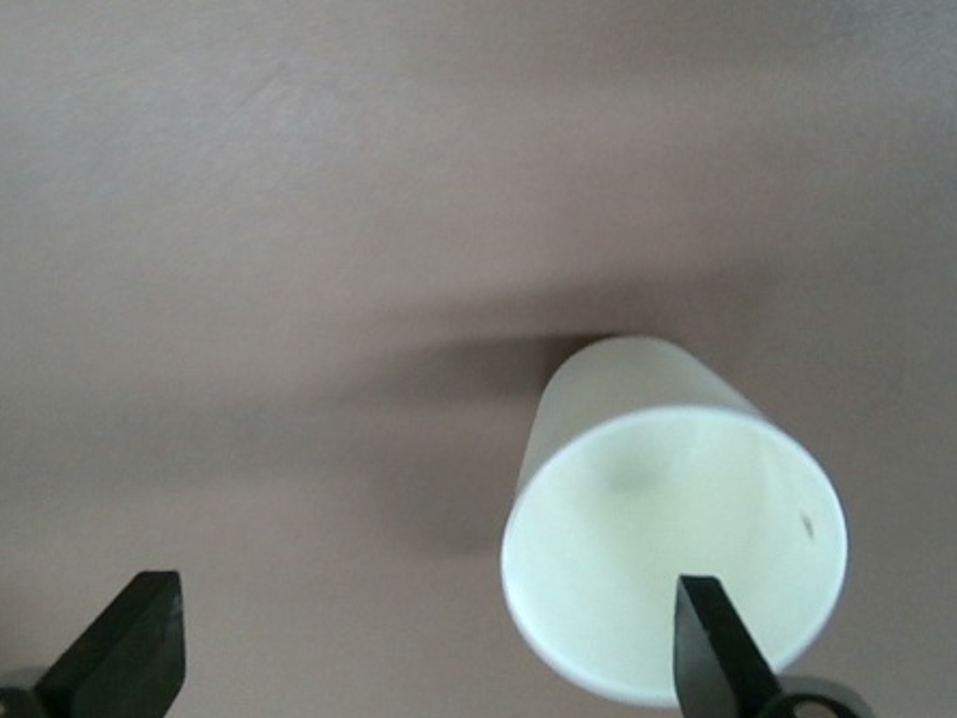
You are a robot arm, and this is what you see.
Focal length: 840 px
To line the hand up with the cup at (626,462), how far left or right, and how far up or down? (Unit: mm)
57 right, 3 up
What's the forward offset of the cup at (626,462) from the fingertips along the tool axis? (Unit: mm) Leave out the unit.
104
